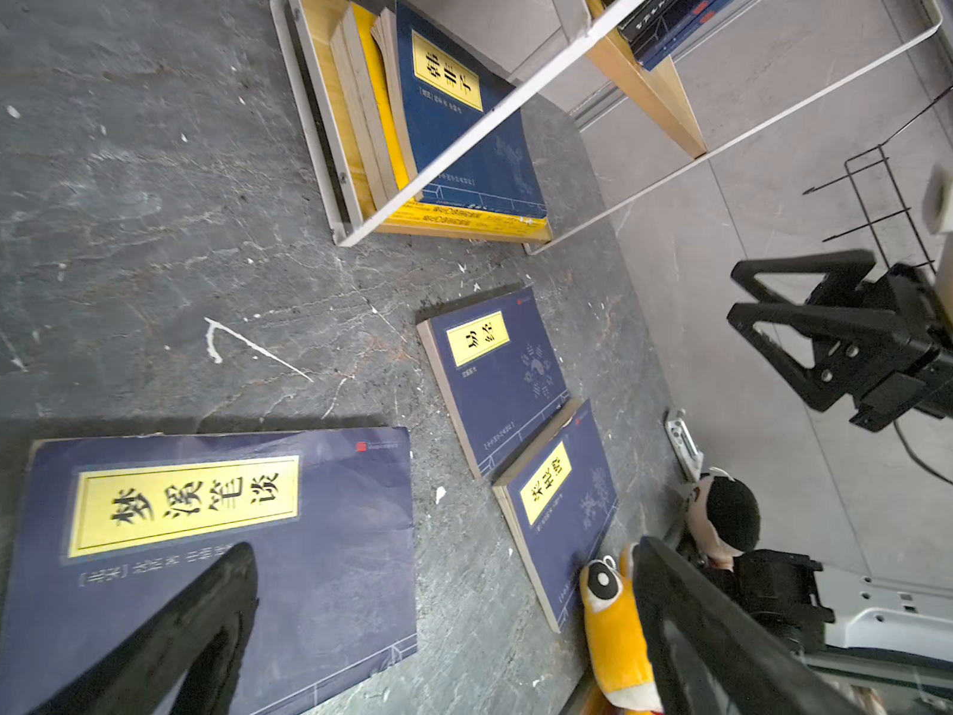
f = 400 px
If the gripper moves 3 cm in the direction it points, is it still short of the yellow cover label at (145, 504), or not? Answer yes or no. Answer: Yes.
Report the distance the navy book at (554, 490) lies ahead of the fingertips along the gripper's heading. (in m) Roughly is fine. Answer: 0.22 m.
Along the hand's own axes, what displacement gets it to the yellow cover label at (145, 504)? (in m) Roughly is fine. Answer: 0.13 m left, 0.05 m down and 0.07 m forward.
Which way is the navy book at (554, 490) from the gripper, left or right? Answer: Right.
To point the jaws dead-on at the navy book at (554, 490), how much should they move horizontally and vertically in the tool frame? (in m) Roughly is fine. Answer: 0.11 m right and 0.21 m down.
